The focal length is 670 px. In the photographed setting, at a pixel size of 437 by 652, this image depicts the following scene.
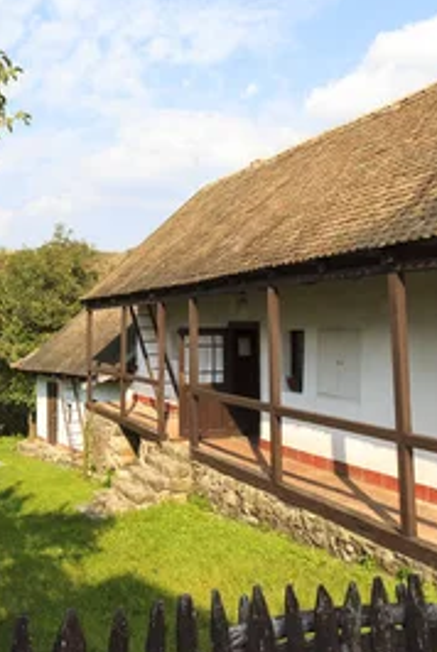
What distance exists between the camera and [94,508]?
12.2 m

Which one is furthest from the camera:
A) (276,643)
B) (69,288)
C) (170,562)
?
(69,288)

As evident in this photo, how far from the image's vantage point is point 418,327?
962 cm

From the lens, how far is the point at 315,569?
27.5 ft

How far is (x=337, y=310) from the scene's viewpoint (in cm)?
1116

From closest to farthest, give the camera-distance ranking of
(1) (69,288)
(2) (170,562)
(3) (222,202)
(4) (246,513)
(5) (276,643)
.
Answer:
(5) (276,643)
(2) (170,562)
(4) (246,513)
(3) (222,202)
(1) (69,288)

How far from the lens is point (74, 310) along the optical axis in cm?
3115

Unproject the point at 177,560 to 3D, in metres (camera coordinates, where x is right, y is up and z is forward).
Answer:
(-0.55, -2.85, 8.76)

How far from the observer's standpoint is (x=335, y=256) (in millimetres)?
8110

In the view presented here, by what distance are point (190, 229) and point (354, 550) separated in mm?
9233

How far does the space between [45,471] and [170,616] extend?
41.9 ft

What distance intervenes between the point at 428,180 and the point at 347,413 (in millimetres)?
3996

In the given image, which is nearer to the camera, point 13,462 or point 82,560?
point 82,560

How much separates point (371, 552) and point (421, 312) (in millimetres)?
3154

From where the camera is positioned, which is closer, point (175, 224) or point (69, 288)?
point (175, 224)

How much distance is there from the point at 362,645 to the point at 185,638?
886mm

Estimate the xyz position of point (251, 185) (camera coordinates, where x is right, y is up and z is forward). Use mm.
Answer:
(736, 3338, 15748)

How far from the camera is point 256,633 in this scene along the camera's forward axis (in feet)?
10.1

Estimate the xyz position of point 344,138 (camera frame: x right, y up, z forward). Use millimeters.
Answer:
(2448, 3748, 13454)

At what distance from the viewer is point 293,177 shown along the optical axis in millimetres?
13517

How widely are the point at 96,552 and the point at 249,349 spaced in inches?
271

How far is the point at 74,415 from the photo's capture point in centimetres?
2378
